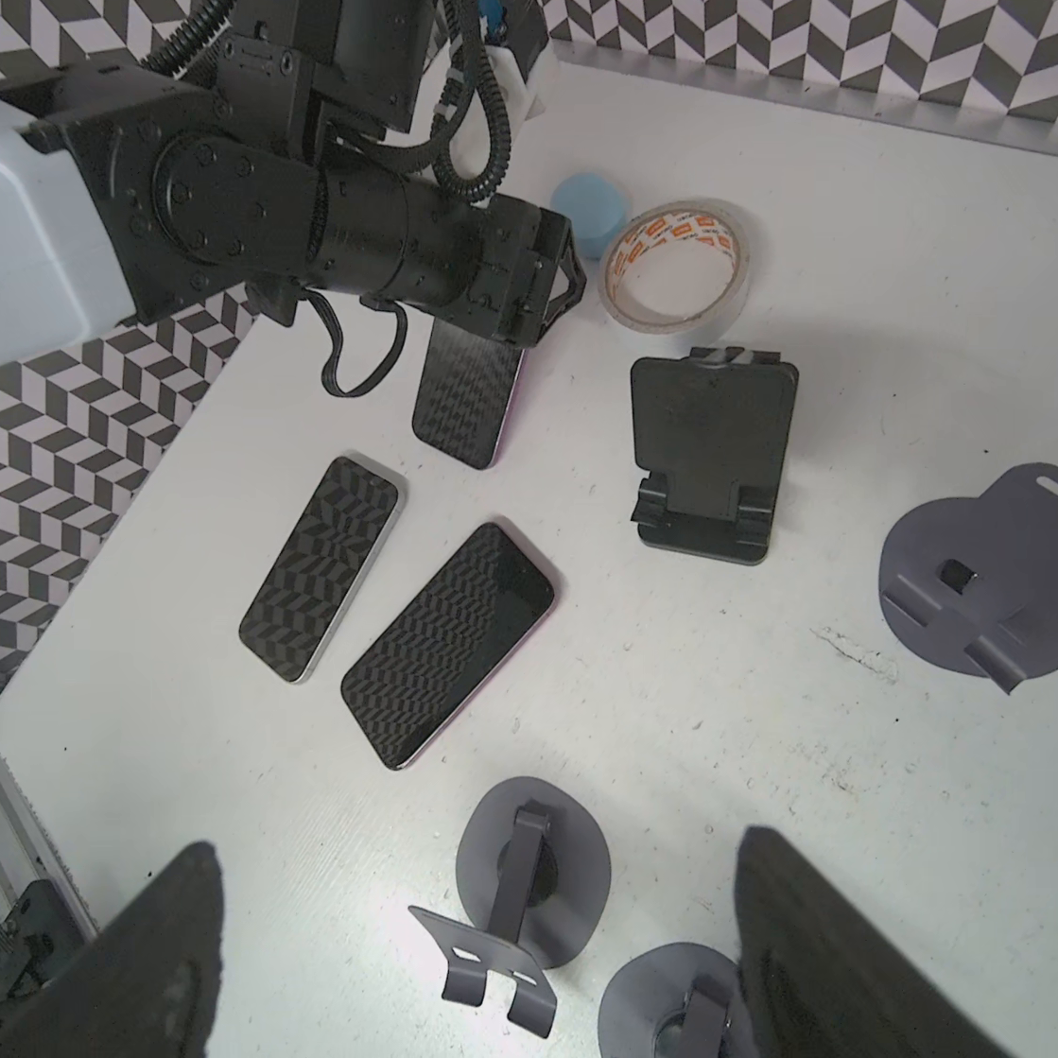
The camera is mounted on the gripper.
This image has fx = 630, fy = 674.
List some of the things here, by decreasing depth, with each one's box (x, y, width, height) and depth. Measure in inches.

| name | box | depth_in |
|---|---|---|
| black smartphone | [238, 457, 163, 226] | 17.2 |
| light blue round object | [550, 173, 78, 91] | 16.8 |
| clear tape roll | [601, 200, 150, 156] | 15.5 |
| black smartphone | [340, 522, 215, 248] | 15.3 |
| gray metal phone stand | [409, 777, 203, 260] | 12.5 |
| gray metal phone stand | [597, 943, 160, 115] | 11.7 |
| black phone stand | [631, 346, 168, 218] | 11.6 |

